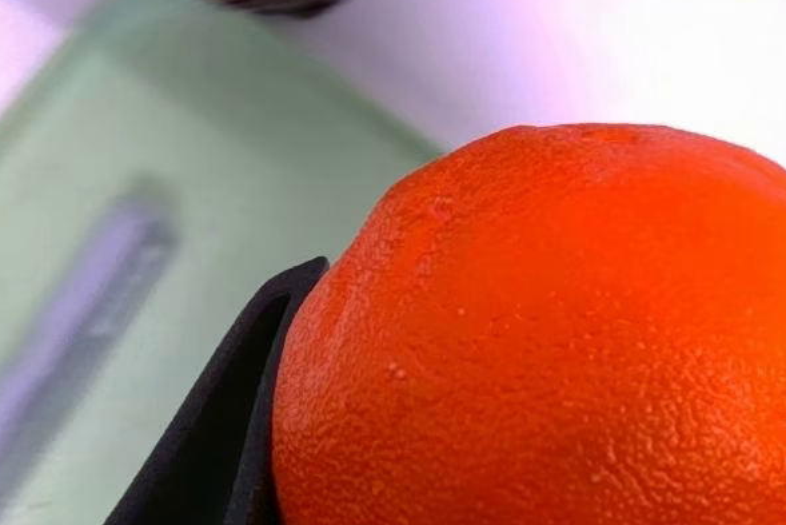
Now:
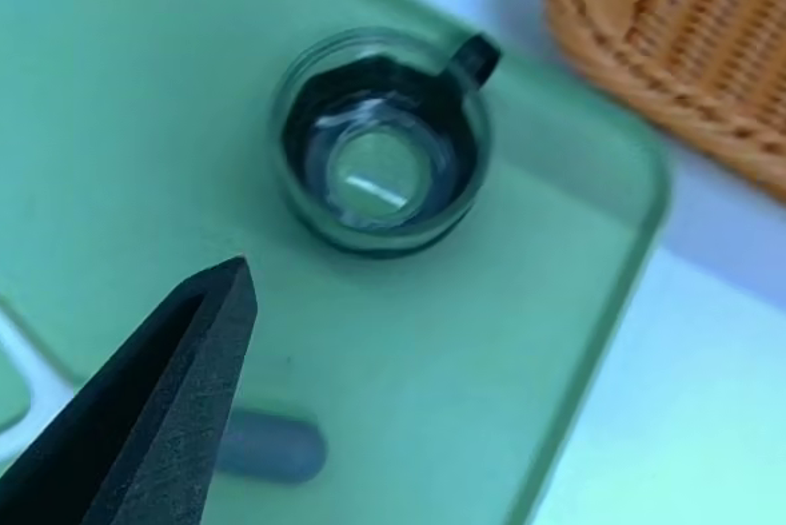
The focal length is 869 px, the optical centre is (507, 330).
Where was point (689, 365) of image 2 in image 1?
out of view
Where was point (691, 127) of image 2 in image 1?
out of view
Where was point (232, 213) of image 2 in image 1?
out of view
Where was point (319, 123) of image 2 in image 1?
hidden
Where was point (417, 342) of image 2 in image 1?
out of view
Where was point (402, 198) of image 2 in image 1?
out of view
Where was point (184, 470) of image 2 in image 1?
on the gripper
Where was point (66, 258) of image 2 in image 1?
out of view
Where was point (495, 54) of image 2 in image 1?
out of view
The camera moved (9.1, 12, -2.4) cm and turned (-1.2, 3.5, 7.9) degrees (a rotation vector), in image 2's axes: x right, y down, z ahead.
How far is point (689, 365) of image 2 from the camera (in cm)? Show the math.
In image 1: out of view, so can't triangulate
Depth by eye ≈ 35.7 cm
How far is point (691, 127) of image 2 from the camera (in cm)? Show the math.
In image 1: out of view, so can't triangulate
Depth by eye ≈ 27.8 cm
